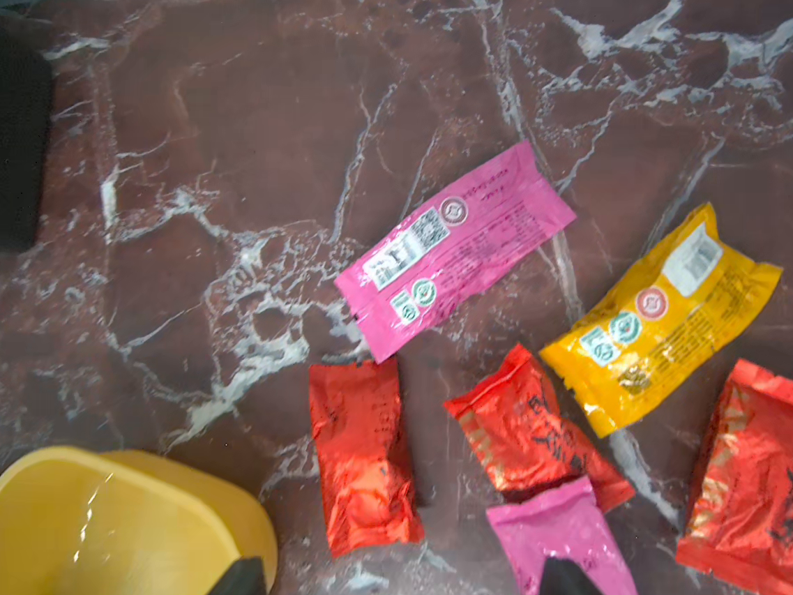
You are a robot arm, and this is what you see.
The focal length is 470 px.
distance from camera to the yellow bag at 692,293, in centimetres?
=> 23 centimetres.
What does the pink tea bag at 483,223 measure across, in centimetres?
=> 6 centimetres.
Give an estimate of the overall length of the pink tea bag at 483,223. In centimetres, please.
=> 14 centimetres.
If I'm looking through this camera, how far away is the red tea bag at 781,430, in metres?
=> 0.23 metres.
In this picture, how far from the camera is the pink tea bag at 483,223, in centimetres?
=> 26 centimetres.
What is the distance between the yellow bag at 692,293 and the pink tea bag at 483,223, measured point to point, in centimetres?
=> 11 centimetres.
